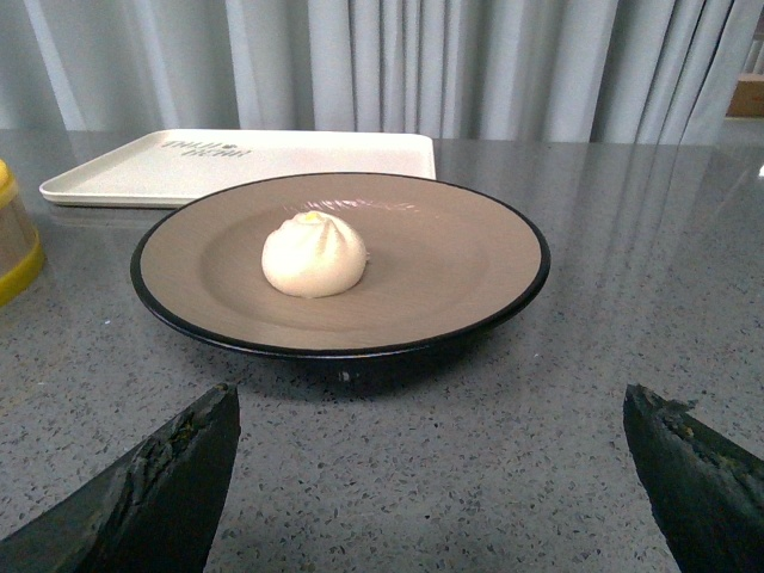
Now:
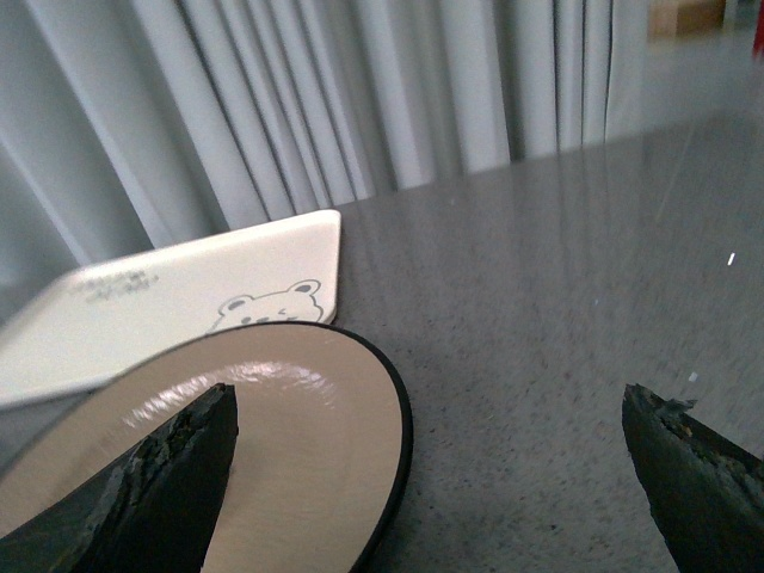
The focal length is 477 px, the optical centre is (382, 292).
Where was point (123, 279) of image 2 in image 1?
[216, 146]
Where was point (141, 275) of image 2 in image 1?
[234, 146]
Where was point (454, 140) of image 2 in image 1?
[543, 109]
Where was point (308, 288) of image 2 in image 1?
hidden
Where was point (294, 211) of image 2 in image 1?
[381, 134]
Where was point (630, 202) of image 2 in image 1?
[698, 192]
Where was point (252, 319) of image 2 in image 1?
hidden
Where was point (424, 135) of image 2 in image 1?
[520, 95]
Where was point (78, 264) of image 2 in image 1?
[163, 129]
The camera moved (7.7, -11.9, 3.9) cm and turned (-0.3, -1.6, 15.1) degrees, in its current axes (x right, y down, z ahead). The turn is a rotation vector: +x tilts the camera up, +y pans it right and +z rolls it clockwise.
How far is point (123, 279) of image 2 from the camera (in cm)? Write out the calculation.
Same point in image 1: (216, 146)
Lens distortion: small
Without the rotation = (216, 146) rotated by (0.3, 1.6, -15.1) degrees = (198, 191)
Parallax in y = 191 - 279 = -88 px
Pixels from centre = 191 - 292 = -101 px
Depth = (focal length * move down - pixels from centre * move ahead) / parallax = (477 * (-11.9) - (-101) * 3.9) / (-88) = (-5676.3 - (-393.9)) / (-88) = -5282.4 / (-88) = 60.0 cm
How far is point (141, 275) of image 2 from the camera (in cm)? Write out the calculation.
Same point in image 1: (234, 146)
Lens distortion: small
Without the rotation = (234, 146) rotated by (0.3, 1.6, -15.1) degrees = (215, 186)
Parallax in y = 186 - 275 = -89 px
Pixels from centre = 186 - 292 = -106 px
Depth = (focal length * move down - pixels from centre * move ahead) / parallax = (477 * (-11.9) - (-106) * 3.9) / (-89) = (-5676.3 - (-413.4)) / (-89) = -5262.9 / (-89) = 59.1 cm
